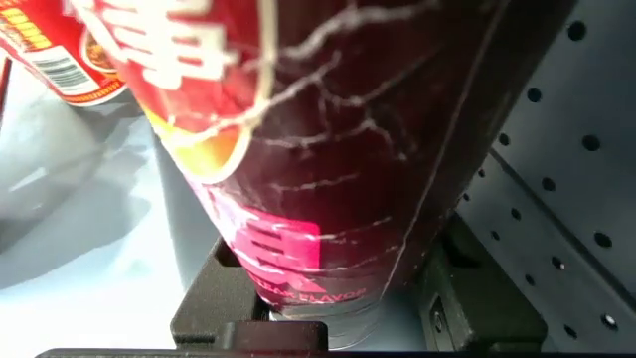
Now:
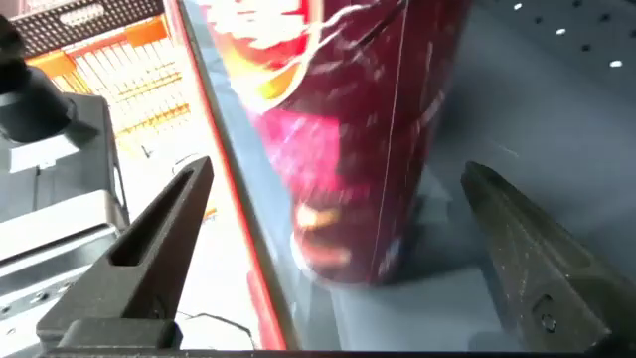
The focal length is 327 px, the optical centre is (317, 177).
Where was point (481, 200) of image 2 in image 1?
on the gripper
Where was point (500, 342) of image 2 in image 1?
out of view
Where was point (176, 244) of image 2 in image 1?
on the gripper
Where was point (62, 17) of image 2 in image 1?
out of view
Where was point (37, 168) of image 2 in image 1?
out of view
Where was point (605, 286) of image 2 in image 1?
on the gripper
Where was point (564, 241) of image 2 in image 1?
on the gripper
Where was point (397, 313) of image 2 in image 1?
out of view
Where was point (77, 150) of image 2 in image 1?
out of view
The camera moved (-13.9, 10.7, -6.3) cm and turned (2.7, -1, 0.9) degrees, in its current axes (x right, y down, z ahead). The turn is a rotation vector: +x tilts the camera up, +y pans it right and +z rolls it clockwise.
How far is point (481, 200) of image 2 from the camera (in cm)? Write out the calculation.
Same point in image 1: it moves with the camera, so can't triangulate
Depth ≈ 10.6 cm
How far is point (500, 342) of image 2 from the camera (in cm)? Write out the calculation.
Same point in image 1: out of view, so can't triangulate
Depth ≈ 17.0 cm
